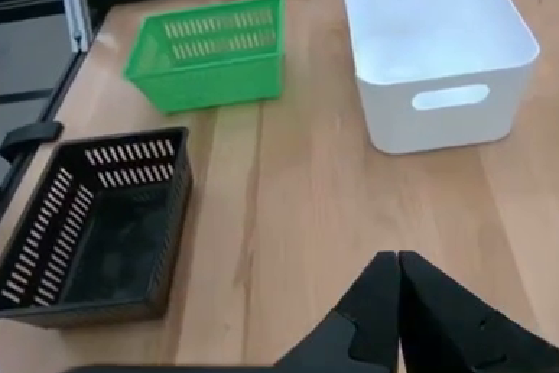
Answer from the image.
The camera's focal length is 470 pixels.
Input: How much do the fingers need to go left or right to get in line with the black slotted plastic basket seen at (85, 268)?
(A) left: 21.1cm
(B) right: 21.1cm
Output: A
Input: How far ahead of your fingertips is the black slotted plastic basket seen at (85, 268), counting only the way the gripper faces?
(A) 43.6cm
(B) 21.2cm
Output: B
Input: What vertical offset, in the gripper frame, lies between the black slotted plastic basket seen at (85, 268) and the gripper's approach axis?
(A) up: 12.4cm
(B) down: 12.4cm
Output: B
